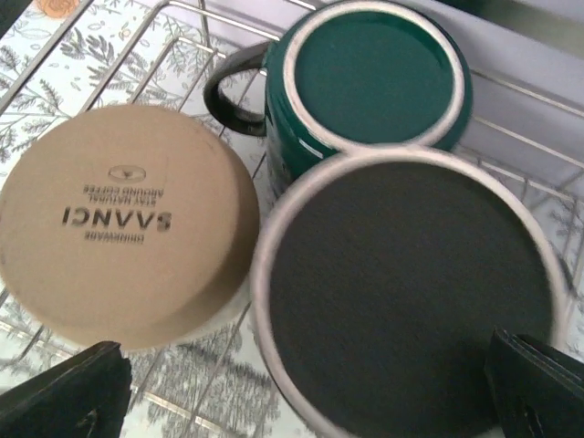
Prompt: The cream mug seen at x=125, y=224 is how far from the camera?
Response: Approximately 13.4 cm

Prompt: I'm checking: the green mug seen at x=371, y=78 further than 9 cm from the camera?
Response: Yes

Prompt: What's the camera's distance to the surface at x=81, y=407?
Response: Approximately 8.0 cm

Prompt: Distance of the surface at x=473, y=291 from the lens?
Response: Approximately 9.7 cm

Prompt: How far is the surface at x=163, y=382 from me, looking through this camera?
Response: Approximately 21.9 cm

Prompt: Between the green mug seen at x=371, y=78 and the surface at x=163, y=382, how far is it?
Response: Approximately 19.0 cm

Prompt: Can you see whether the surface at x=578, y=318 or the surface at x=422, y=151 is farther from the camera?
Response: The surface at x=578, y=318

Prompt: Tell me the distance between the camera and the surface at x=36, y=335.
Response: Approximately 22.3 cm

